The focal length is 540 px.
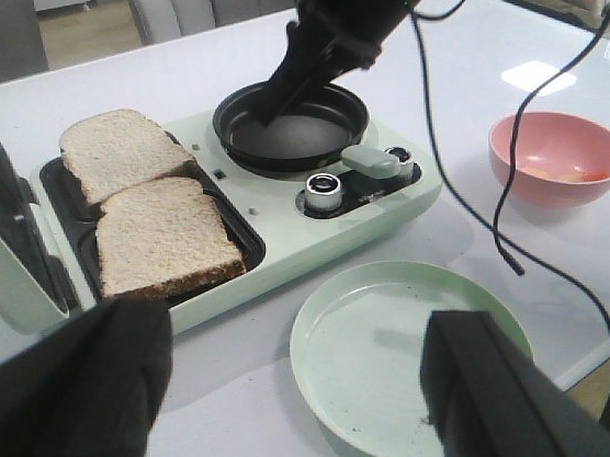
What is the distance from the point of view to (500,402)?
0.08m

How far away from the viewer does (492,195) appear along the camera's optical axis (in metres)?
0.59

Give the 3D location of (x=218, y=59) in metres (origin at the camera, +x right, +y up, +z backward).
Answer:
(-0.137, 0.269, -0.855)

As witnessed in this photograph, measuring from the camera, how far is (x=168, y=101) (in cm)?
75.8

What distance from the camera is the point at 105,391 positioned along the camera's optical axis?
0.275 ft

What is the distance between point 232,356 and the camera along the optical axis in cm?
44.1

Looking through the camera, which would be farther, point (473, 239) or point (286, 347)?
point (473, 239)

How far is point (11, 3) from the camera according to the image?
1290 millimetres

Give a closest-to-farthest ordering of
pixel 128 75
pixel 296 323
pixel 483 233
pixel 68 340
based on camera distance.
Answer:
1. pixel 68 340
2. pixel 296 323
3. pixel 483 233
4. pixel 128 75

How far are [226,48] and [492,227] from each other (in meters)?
0.55

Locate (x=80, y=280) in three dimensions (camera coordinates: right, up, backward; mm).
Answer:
(-179, -41, -432)

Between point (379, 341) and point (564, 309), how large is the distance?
0.17m

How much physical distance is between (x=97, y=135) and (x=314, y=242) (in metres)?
0.27

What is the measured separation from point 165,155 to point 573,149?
1.434ft

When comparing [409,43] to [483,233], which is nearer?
[483,233]

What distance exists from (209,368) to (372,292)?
0.510 feet

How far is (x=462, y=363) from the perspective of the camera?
0.305ft

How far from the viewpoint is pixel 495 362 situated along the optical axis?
9.3 centimetres

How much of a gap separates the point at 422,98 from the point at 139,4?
2.467 ft

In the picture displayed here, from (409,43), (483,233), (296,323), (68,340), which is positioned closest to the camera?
(68,340)

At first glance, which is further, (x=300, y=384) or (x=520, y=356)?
(x=300, y=384)

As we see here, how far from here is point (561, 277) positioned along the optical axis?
499 mm

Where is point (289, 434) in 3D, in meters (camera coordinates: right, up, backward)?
(-0.011, -0.148, -0.391)
